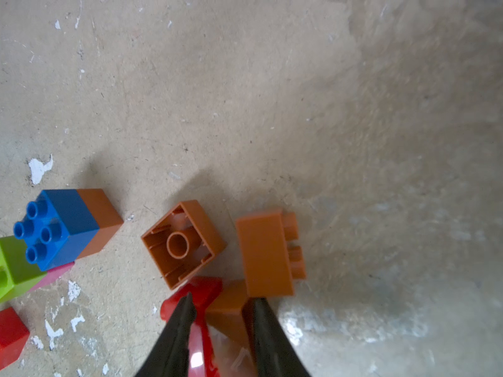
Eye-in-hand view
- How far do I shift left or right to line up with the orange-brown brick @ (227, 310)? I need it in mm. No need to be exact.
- Just about 2 millimetres to the right.
